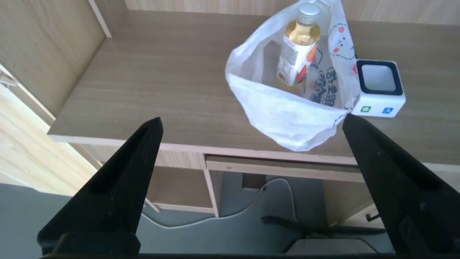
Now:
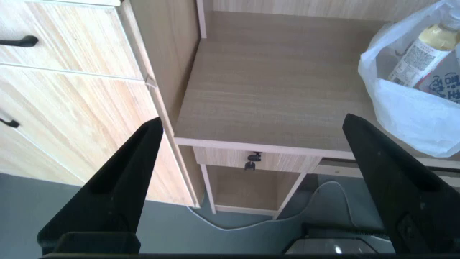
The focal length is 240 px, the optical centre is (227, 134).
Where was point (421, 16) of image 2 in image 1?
[290, 12]
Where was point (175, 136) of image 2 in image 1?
[49, 133]
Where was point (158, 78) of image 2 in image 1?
[20, 77]
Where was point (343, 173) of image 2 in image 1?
[235, 168]
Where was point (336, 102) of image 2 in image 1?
[218, 98]
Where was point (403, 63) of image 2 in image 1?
[280, 58]
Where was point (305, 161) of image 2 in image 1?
[190, 157]
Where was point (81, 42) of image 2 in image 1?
out of view
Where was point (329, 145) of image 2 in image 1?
[196, 140]
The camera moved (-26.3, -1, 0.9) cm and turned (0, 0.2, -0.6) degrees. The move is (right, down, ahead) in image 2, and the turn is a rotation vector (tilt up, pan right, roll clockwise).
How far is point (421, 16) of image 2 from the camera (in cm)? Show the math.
In image 1: (290, 12)
Lens distortion: small
Without the rotation = (290, 12) rotated by (0, -0.2, 0.6) degrees = (290, 13)
Disparity in x = 290 - 421 = -131 px
Pixels from centre = 290 - 227 = 63 px
Depth = (focal length * move right - pixels from centre * move ahead) / disparity = (240 * (-26.3) - 63 * 0.9) / (-131) = (-6312 - 56.7) / (-131) = -6368.7 / (-131) = 48.6 cm
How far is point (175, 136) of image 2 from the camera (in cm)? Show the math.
In image 1: (49, 133)
Lens distortion: small
Without the rotation = (49, 133) rotated by (0, -0.2, 0.6) degrees = (48, 131)
Disparity in x = 48 - 175 = -127 px
Pixels from centre = 48 - 227 = -179 px
Depth = (focal length * move right - pixels from centre * move ahead) / disparity = (240 * (-26.3) - (-179) * 0.9) / (-127) = (-6312 - (-161.1)) / (-127) = -6150.9 / (-127) = 48.4 cm
